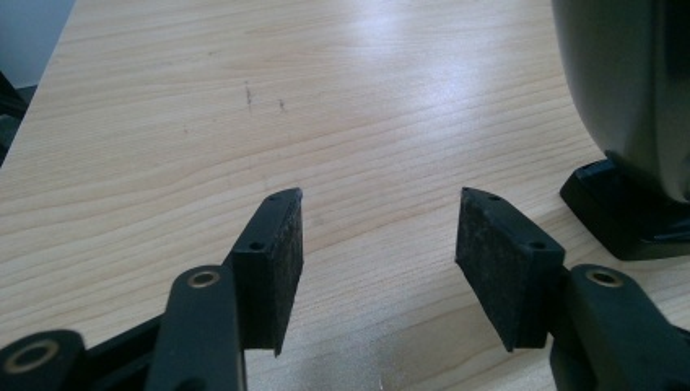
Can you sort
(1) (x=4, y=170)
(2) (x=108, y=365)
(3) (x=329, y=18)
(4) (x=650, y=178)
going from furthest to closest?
(3) (x=329, y=18) → (1) (x=4, y=170) → (4) (x=650, y=178) → (2) (x=108, y=365)

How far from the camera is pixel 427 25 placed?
1.004 feet

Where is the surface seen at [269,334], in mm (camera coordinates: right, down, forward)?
(-17, 31, 78)

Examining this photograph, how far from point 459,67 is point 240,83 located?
0.162m

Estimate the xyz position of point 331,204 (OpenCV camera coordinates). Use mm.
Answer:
(-7, 5, 181)

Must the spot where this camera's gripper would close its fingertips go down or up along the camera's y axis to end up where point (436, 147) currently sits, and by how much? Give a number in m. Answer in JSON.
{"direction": "up", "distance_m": 0.035}

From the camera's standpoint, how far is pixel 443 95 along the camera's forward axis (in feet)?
0.781

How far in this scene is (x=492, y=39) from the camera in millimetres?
285

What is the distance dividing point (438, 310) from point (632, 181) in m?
0.106

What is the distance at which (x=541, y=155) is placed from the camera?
0.198m

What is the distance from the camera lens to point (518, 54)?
0.884ft

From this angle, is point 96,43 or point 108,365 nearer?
point 108,365

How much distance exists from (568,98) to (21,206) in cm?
33.1

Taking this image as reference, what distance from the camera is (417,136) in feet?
0.696

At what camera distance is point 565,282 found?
69 millimetres

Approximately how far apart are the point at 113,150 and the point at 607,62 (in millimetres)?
245

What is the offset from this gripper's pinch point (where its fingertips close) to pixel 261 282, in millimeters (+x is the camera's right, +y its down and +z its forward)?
(-27, 11, -40)

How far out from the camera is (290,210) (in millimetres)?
93

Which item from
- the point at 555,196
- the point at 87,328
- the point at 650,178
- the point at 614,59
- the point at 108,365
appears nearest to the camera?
the point at 108,365

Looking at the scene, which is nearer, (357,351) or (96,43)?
(357,351)

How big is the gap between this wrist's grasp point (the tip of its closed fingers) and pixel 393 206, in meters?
0.067

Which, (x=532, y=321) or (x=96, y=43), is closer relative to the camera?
(x=532, y=321)

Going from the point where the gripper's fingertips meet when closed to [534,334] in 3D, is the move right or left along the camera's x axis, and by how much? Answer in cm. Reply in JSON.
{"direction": "right", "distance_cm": 3.1}

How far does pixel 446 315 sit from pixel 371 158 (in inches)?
3.73

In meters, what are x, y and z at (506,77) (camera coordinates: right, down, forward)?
(0.114, -0.084, 0.250)

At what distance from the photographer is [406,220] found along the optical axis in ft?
0.565

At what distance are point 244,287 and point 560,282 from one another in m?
0.065
